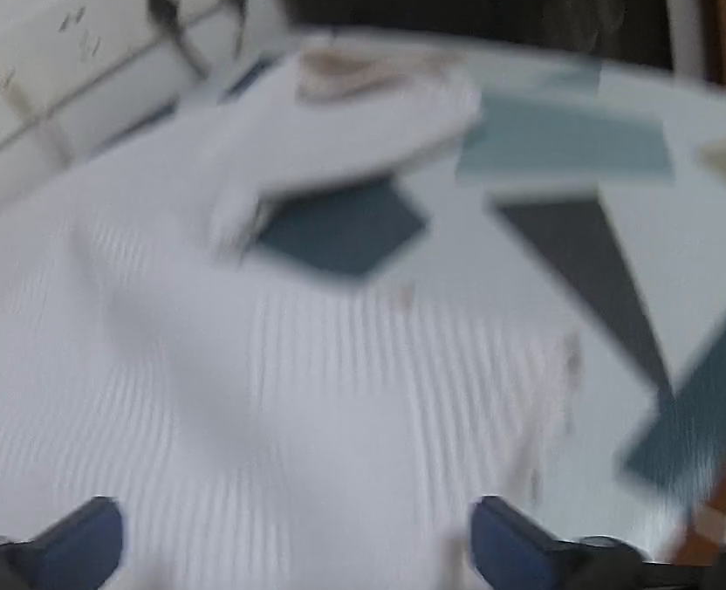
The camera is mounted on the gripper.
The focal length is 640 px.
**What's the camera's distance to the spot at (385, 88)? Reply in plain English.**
The z-distance from the camera to the spot at (385, 88) is 47.8 cm.

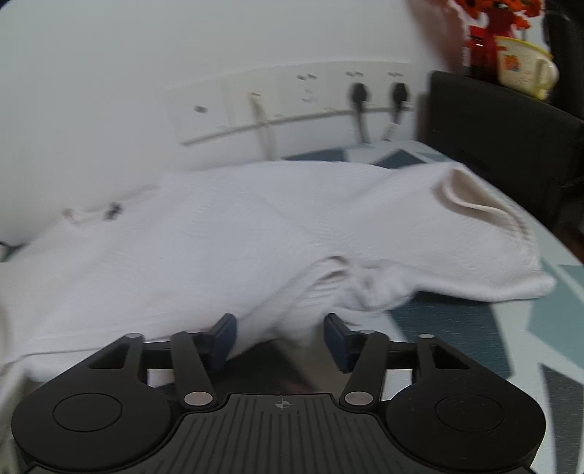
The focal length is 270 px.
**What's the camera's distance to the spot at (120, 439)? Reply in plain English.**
The z-distance from the camera to the spot at (120, 439) is 3.9 cm.

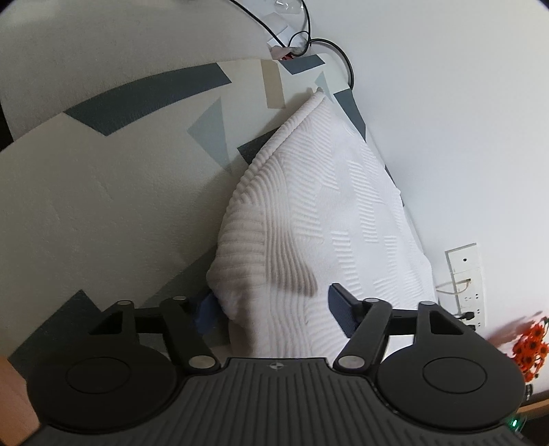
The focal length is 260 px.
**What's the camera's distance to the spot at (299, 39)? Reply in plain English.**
The z-distance from the camera to the spot at (299, 39) is 37.8 cm.

